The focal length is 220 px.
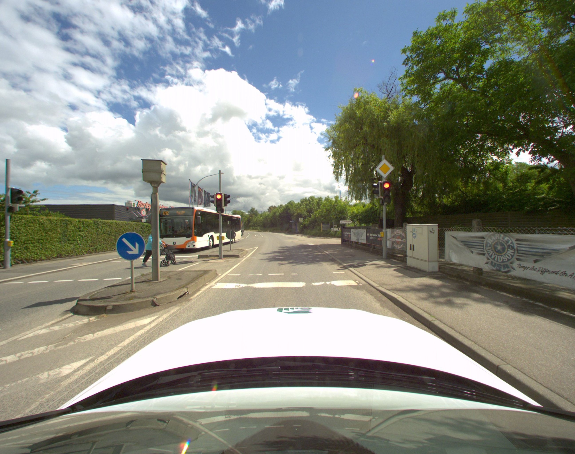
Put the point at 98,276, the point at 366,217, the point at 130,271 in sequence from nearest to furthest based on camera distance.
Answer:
the point at 98,276 → the point at 130,271 → the point at 366,217

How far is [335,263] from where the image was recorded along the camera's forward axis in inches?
336

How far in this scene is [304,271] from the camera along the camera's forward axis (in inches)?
289

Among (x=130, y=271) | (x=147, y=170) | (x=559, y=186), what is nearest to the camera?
(x=147, y=170)

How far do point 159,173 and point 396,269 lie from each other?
23.6ft

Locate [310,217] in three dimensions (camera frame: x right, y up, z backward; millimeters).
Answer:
(4103, 1738, -46233)

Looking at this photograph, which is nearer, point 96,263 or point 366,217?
point 96,263

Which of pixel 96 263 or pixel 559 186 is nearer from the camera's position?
pixel 96 263

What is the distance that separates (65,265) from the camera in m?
9.47

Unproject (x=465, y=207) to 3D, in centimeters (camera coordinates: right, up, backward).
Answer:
(1415, 144, -1745)

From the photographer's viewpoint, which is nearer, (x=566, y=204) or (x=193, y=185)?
(x=566, y=204)

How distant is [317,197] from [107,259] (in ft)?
145

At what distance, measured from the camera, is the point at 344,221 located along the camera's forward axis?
33.4 meters

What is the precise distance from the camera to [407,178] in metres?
18.3

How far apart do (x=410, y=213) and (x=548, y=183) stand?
8.86 metres

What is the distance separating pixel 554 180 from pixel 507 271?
567 inches

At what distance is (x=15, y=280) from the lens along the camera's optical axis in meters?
6.90

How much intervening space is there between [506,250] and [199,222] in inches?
552

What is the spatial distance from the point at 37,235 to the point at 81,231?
7.22 feet

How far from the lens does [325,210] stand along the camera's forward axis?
38.4m

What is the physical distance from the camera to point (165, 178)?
5.81m

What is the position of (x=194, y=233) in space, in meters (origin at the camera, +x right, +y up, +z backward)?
(-6.11, -0.49, -13.60)

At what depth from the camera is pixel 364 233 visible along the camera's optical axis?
40.5 ft
